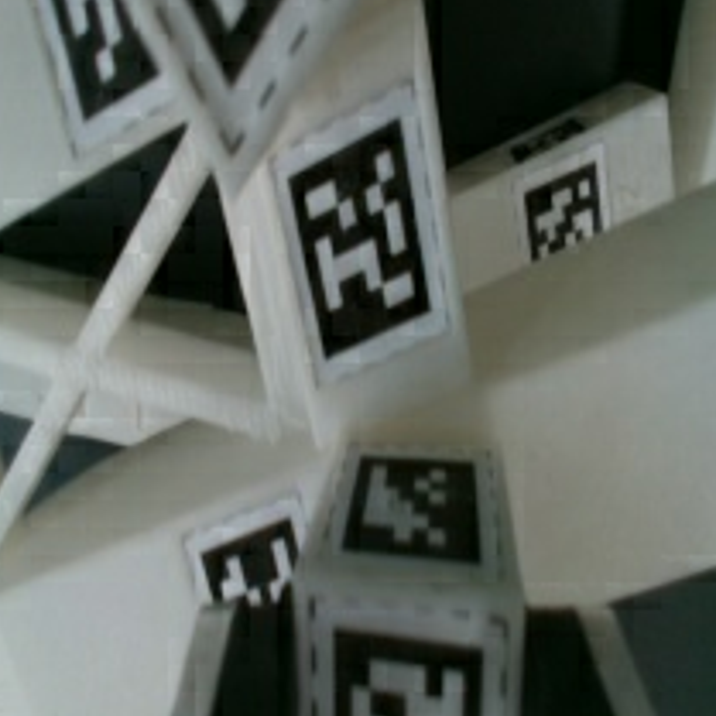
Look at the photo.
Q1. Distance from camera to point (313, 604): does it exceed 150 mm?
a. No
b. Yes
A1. a.

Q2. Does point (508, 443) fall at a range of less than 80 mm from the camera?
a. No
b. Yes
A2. a.

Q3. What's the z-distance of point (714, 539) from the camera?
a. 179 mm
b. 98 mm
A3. b.

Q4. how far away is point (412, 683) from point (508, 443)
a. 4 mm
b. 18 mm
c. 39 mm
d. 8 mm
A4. c.

